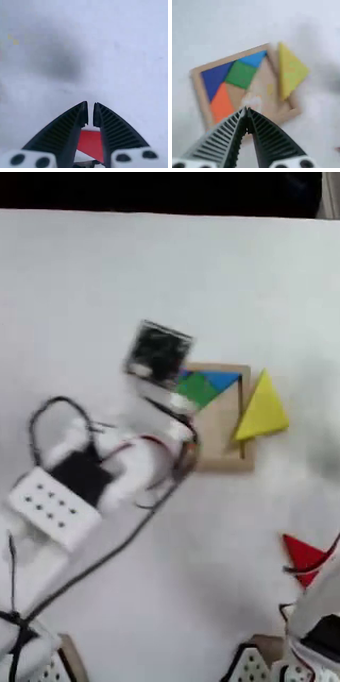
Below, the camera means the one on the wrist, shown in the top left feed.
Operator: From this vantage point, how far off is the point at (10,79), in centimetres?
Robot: About 15 cm.
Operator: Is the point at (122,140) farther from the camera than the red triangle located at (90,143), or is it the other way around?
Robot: It would be the red triangle located at (90,143).
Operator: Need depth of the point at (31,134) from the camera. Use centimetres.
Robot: Approximately 21 cm.
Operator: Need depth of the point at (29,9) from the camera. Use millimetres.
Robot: Looks like 108 mm.
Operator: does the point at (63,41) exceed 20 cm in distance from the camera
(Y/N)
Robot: N
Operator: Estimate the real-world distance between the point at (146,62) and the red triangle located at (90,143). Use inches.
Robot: About 5 in.
